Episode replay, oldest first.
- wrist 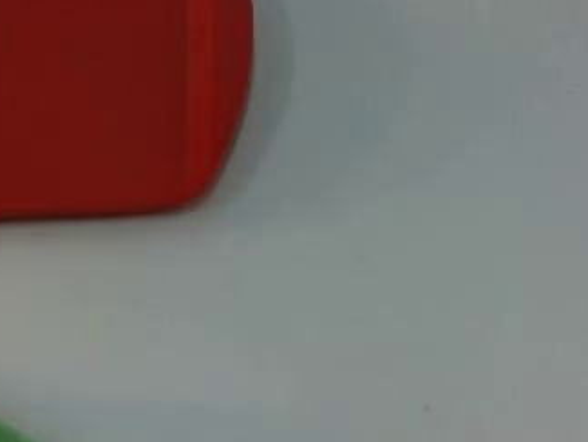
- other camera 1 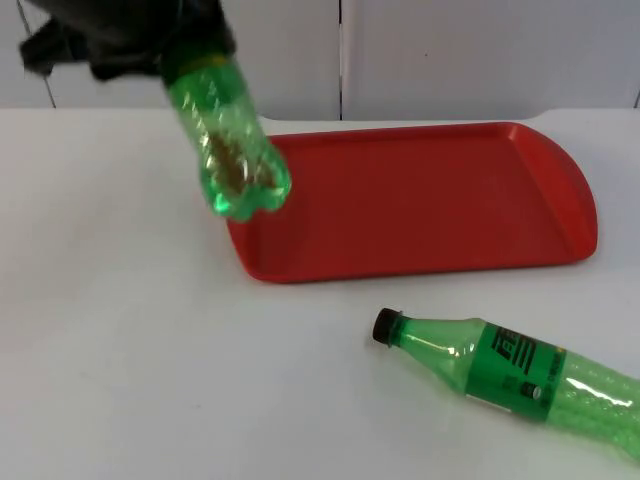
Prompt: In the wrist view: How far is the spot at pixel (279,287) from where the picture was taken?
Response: about 0.50 m

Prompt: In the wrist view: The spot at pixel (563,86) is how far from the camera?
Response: about 0.60 m

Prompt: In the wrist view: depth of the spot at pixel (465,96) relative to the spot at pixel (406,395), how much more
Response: about 0.13 m

